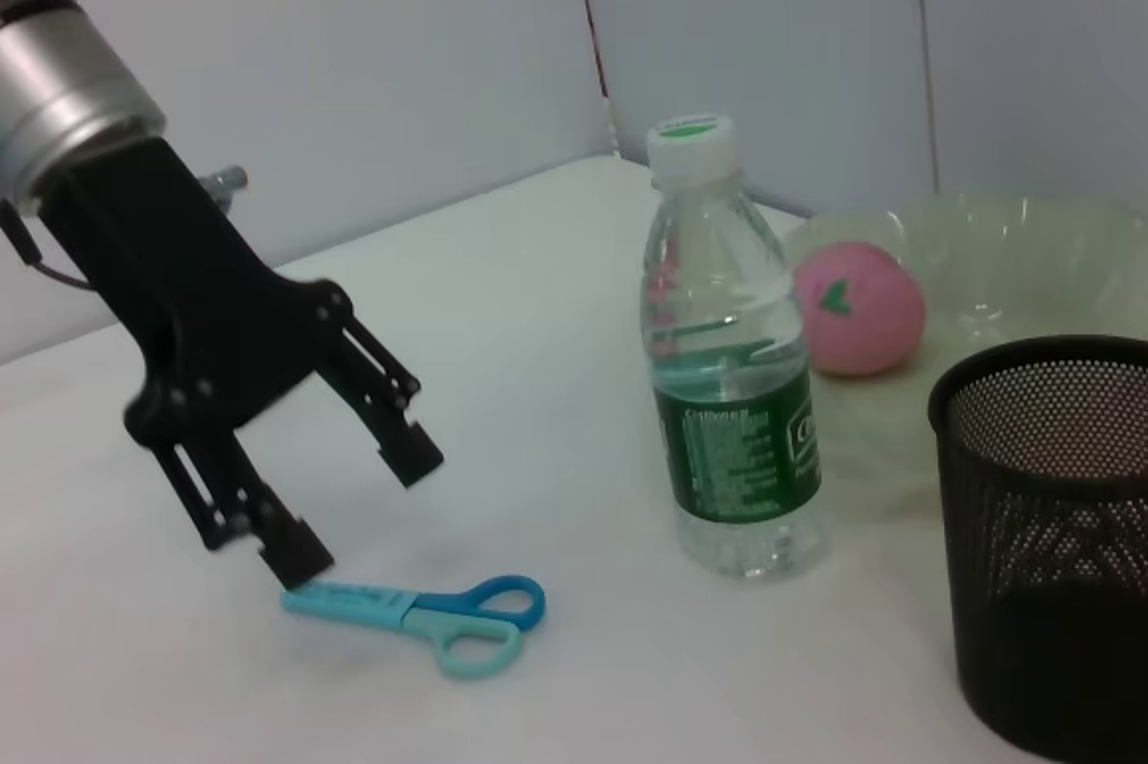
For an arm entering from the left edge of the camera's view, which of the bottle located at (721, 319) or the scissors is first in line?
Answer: The scissors.
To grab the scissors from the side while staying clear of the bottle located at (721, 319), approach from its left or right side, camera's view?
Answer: Left.
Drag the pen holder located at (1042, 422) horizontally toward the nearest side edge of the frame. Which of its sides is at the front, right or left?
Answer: Right.
